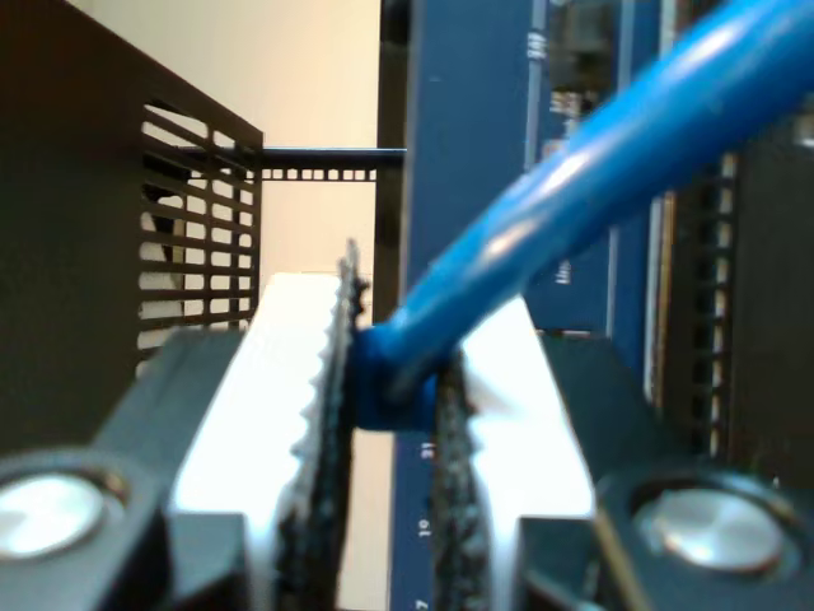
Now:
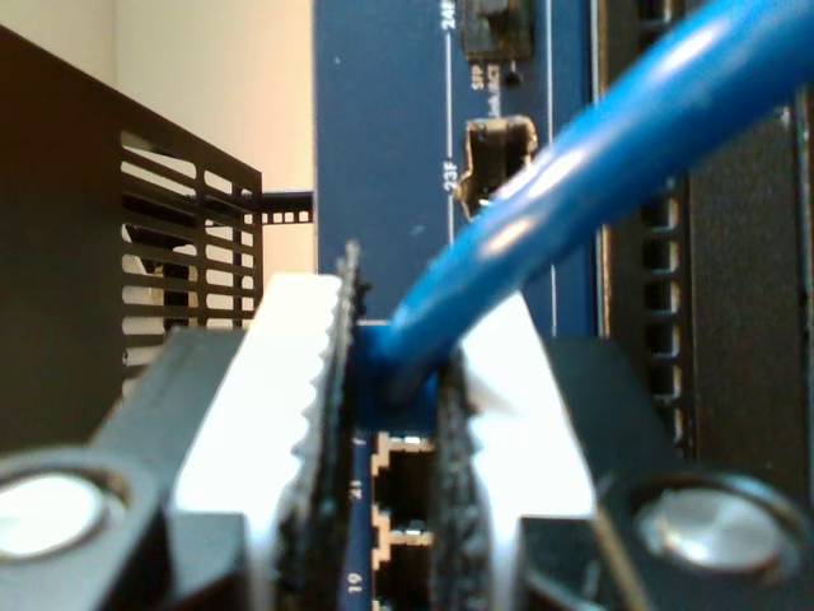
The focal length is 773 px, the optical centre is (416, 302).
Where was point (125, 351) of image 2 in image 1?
[138, 307]
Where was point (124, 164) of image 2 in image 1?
[144, 125]
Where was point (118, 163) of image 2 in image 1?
[139, 124]
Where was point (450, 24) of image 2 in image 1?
[536, 54]
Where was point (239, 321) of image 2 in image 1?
[236, 281]
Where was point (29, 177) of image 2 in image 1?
[60, 136]
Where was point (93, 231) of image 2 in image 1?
[113, 189]
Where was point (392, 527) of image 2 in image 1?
hidden
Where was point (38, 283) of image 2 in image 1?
[65, 240]
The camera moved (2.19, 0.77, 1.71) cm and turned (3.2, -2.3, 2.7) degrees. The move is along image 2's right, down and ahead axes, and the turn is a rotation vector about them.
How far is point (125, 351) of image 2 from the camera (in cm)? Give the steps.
Same point in image 1: (138, 307)
Lens distortion: small
With the camera's turn undone = (138, 307) rotated by (-3.2, 2.3, -2.7) degrees = (173, 362)
Parallax in x = 173 - 125 = 48 px
Pixels from centre = 173 - 416 = -243 px
Depth = (focal length × move right - pixels from centre × move ahead) / parallax = (773 × 2.19 - (-243) × 1.71) / 48 = (1692.87 - (-415.53)) / 48 = 2108.4 / 48 = 43.9 cm
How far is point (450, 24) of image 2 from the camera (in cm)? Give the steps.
Same point in image 1: (536, 54)
Lens distortion: small
With the camera's turn undone = (536, 54) rotated by (-3.2, 2.3, -2.7) degrees = (555, 93)
Parallax in x = 555 - 450 = 105 px
Pixels from centre = 555 - 416 = 139 px
Depth = (focal length × move right - pixels from centre × move ahead) / parallax = (773 × 2.19 - 139 × 1.71) / 105 = (1692.87 - 237.69) / 105 = 1455.18 / 105 = 13.9 cm
